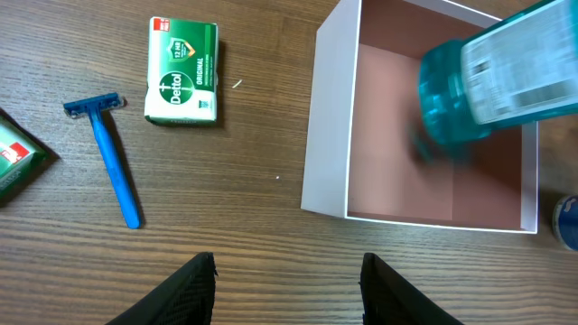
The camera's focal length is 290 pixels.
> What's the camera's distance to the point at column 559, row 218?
I'd estimate 15.1 inches.
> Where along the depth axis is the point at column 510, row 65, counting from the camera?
Roughly 6.9 inches from the viewpoint.
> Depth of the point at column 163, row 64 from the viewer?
9.4 inches or so.
